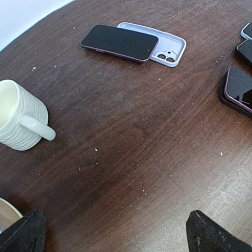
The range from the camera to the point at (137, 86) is 29.7 centimetres.
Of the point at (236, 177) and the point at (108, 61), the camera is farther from the point at (108, 61).
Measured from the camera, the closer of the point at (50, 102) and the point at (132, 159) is the point at (132, 159).
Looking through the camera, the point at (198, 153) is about 25.0 centimetres away.
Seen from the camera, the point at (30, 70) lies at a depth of 33.9 centimetres.
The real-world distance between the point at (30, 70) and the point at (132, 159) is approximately 29.3 centimetres.
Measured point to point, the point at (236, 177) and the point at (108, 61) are 30.2 centimetres apart.
